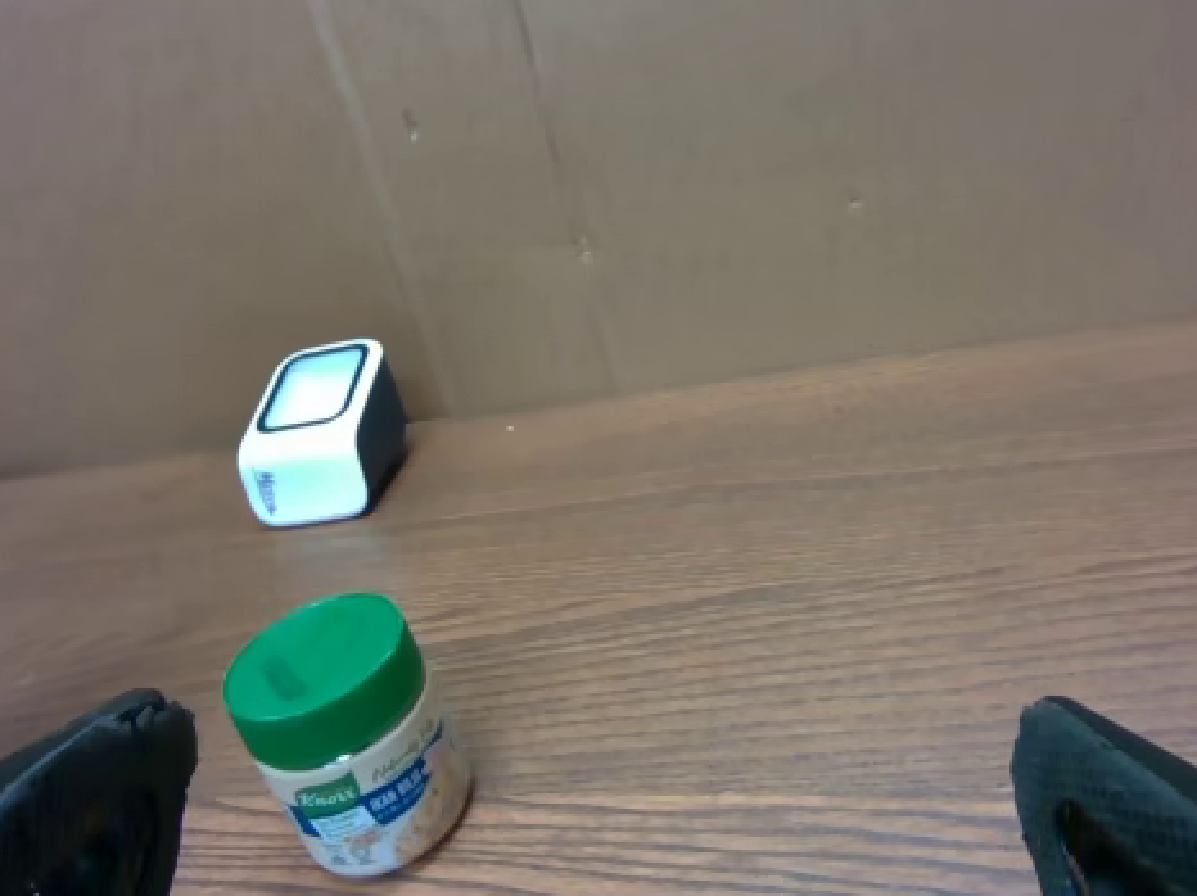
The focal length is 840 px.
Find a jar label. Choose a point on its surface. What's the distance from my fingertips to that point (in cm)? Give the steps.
Where the fingertips would meet: pixel (617, 735), depth ≈ 9.5 cm
Jar label: pixel (376, 794), depth ≈ 28.3 cm
Forward = object depth - fingertip depth = 28.3 - 9.5 = 18.8 cm
Right of the fingertips ≈ -8.3 cm
Down from the fingertips ≈ 9.0 cm
Total distance = √(forward² + right² + down²) = √(18.8² + (-8.3)² + 9.0²) = 22.4 cm
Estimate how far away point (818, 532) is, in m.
0.432
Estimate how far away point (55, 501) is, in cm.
73.2
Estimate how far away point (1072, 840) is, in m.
0.083
